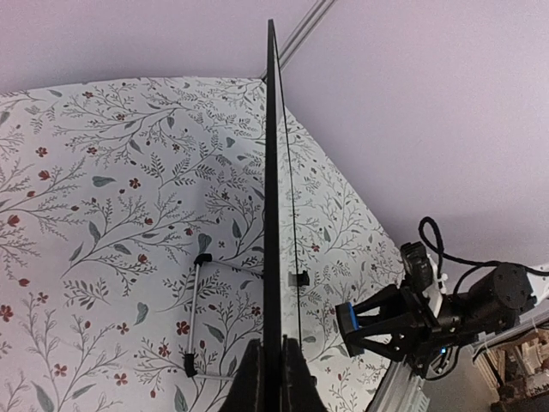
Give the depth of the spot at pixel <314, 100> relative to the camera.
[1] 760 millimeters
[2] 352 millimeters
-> 1
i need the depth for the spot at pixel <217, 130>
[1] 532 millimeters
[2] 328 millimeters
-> 1
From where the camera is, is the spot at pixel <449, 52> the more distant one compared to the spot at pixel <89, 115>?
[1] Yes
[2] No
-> 1
